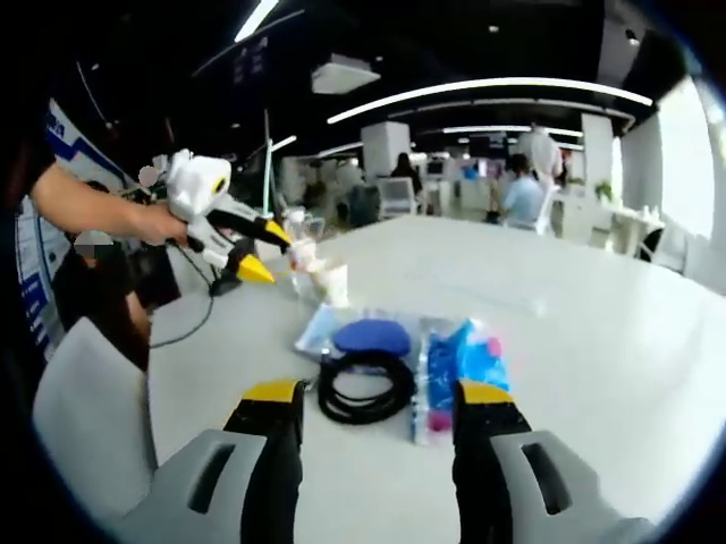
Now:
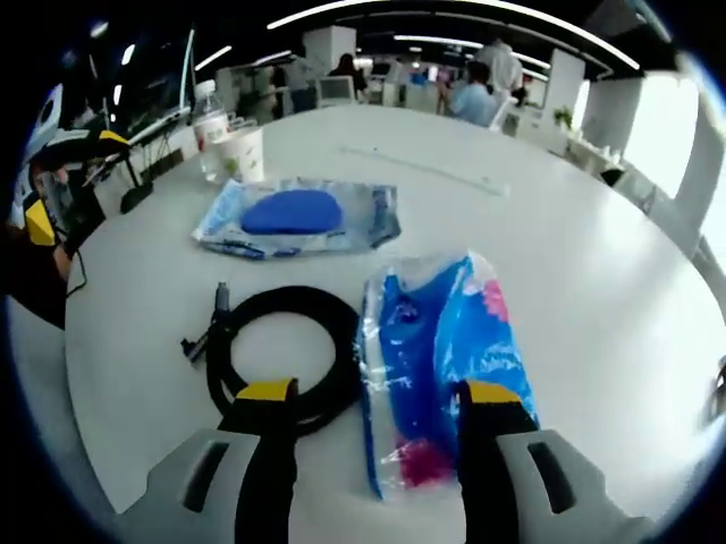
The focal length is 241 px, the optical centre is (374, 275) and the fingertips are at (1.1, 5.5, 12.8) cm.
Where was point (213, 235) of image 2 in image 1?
[313, 348]
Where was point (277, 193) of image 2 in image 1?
[360, 320]
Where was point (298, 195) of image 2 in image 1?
[377, 324]
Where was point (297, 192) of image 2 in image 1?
[376, 321]
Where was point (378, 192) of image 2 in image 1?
[437, 321]
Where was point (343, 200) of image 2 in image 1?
[410, 328]
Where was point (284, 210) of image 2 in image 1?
[367, 335]
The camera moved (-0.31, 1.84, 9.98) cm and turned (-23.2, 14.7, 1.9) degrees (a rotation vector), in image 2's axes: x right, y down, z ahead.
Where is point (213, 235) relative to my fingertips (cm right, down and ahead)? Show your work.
Match in image 1: (313, 348)
Lens distortion: too large to triangulate
Estimated depth: about 20.3 cm
Right of the camera: about -16.4 cm
Down from the camera: about -4.2 cm
Offset = (right, down, depth) - fingertips = (-16.4, -4.2, 20.3) - (1.1, 5.5, 12.8) = (-17.5, -9.7, 7.5) cm
Between the fingers? no
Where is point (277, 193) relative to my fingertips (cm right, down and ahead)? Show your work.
Match in image 1: (360, 320)
Lens distortion: too large to triangulate
Estimated depth: about 24.9 cm
Right of the camera: about -11.1 cm
Down from the camera: about -9.5 cm
Offset = (right, down, depth) - fingertips = (-11.1, -9.5, 24.9) - (1.1, 5.5, 12.8) = (-12.2, -15.0, 12.1) cm
Between the fingers? no
